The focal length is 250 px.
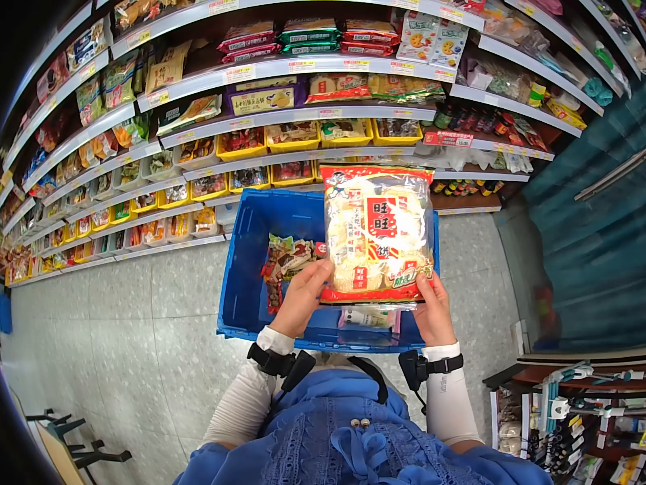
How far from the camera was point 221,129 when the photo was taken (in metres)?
0.64

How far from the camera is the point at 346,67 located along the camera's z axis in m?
0.50

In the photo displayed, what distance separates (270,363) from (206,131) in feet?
2.16

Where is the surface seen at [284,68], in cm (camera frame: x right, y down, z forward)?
(-11.0, -41.4, 48.2)

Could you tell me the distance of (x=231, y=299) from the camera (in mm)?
635

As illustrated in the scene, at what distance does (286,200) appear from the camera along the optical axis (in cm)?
71.7

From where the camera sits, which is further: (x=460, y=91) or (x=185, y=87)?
(x=460, y=91)

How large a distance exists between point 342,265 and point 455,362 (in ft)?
0.80

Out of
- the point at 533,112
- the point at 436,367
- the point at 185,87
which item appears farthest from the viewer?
the point at 533,112

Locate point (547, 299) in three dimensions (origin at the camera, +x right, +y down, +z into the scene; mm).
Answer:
(1686, 431, 1266)

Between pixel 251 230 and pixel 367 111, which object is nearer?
pixel 367 111

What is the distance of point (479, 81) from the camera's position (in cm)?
51.7

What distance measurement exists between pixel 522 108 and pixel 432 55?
422mm

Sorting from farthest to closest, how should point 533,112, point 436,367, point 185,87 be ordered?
point 533,112
point 185,87
point 436,367

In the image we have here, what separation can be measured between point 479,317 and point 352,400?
1.32m

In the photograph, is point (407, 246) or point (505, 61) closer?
point (407, 246)

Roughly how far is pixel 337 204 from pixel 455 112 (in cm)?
70.3

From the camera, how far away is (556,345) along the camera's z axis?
0.91 meters

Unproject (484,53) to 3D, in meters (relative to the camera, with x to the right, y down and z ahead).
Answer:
(0.564, -0.734, 0.575)

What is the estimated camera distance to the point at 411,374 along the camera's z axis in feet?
1.13

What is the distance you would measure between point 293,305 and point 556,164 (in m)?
1.49

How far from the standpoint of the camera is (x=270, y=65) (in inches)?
18.58

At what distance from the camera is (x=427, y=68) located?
50.0 cm
